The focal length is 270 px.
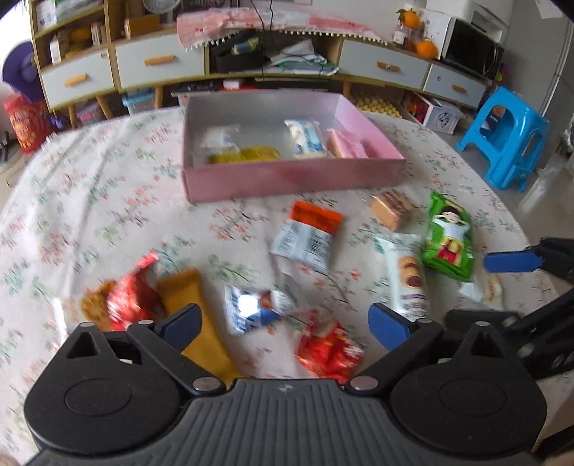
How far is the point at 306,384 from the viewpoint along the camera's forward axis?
0.06 meters

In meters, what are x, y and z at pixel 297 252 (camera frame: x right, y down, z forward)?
(0.011, 0.007, 0.227)

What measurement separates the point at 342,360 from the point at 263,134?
309 millimetres

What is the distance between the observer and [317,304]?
20.9cm

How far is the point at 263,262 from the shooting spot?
0.23m

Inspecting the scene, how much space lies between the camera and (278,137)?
1.163 feet

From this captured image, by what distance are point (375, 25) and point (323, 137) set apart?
102.9 centimetres

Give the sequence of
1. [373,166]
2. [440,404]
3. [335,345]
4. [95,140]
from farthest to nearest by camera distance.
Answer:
[95,140] > [373,166] > [335,345] > [440,404]

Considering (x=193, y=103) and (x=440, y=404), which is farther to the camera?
(x=193, y=103)

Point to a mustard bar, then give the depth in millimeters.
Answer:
[210,340], 170 millimeters

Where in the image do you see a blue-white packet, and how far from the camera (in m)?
(251, 308), 0.185 m

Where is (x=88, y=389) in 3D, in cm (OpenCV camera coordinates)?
(-5.1, 3.8, 4.8)

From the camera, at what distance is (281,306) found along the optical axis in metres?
0.18

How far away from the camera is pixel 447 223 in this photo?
229 mm

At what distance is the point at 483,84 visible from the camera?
992 millimetres

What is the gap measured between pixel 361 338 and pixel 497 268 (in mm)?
151

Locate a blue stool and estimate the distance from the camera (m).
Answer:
(501, 139), 1.062 m

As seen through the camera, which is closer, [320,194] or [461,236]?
[461,236]

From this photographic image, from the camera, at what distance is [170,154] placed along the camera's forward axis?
308 millimetres

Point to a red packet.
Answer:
[326, 349]

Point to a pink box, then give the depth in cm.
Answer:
(287, 175), 26.2 cm

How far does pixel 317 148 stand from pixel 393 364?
0.28m
